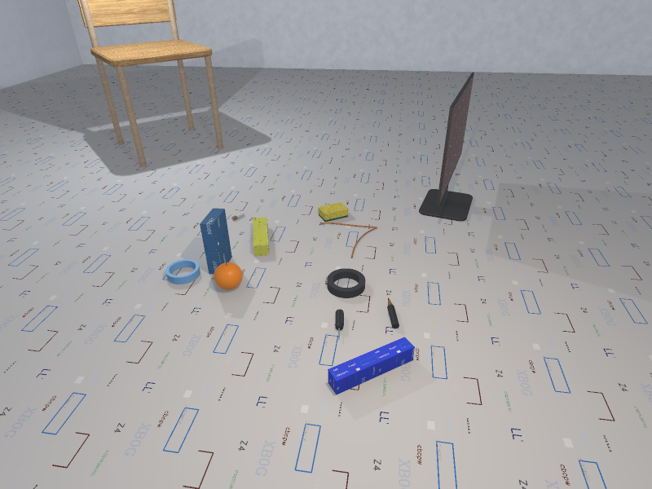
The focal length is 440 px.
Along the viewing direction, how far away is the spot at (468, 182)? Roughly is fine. The spot at (468, 182) sits about 1844 millimetres away.
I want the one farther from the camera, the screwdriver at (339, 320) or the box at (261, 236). That would be the box.
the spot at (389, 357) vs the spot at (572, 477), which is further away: Probably the spot at (389, 357).
